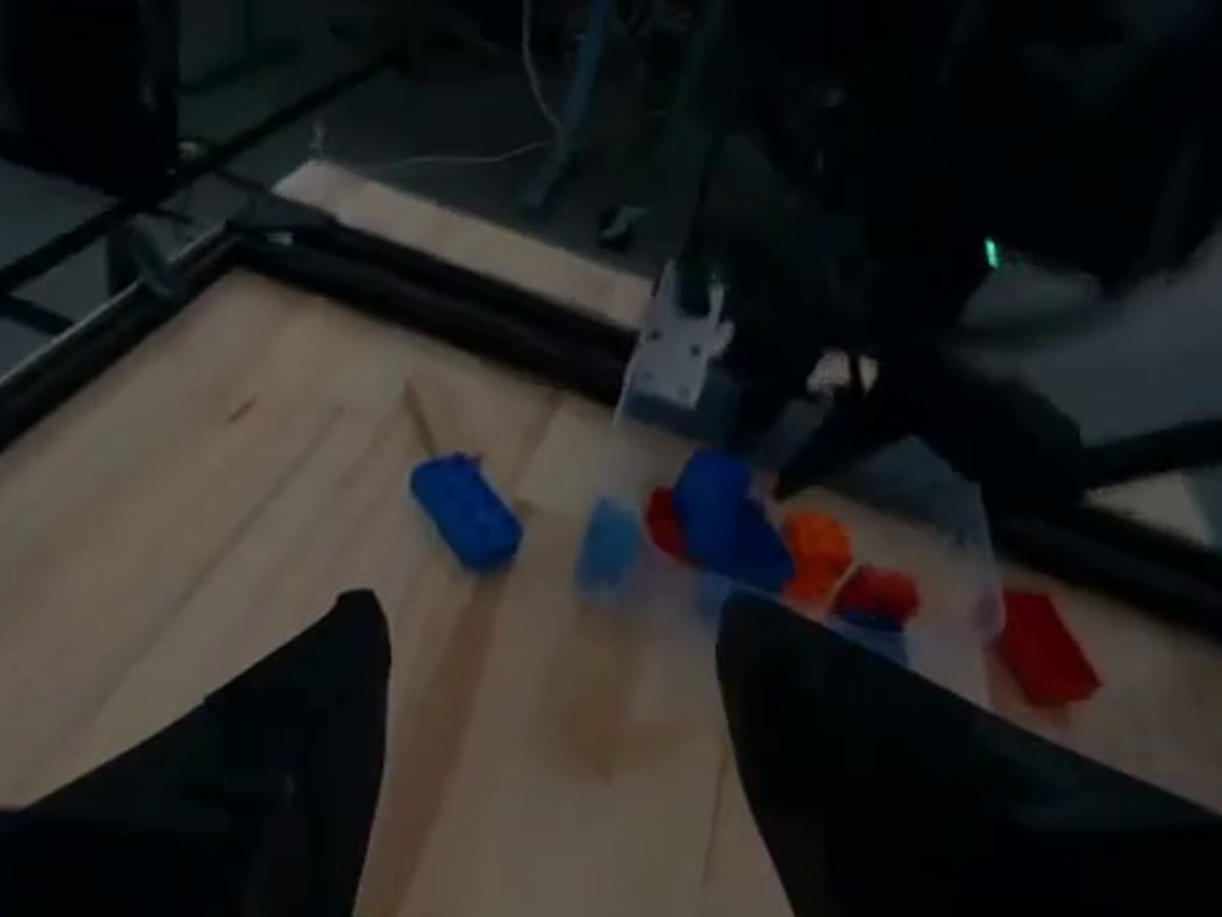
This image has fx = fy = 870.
> how long the blue block seen at (470, 513) is?
6.9 centimetres.
> check: width of the red block seen at (1043, 655) < 5.7 centimetres?
Yes.
> The blue block seen at (470, 513) — how wide is it in reality?
3.7 centimetres.
> The blue block seen at (470, 513) and the red block seen at (1043, 655): distance?
32.5 centimetres.
> What's the real length of the red block seen at (1043, 655), longest dimension?
6.4 centimetres.
